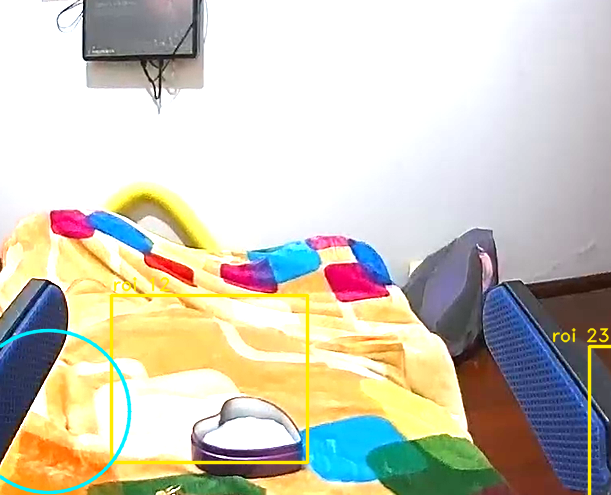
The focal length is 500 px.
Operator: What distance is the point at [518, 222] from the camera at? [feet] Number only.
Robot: 6.1
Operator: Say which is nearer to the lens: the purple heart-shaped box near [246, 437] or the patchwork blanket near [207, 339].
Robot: purple heart-shaped box
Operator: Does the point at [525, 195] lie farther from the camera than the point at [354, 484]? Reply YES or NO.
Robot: YES
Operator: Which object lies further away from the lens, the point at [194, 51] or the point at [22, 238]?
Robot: point at [194, 51]
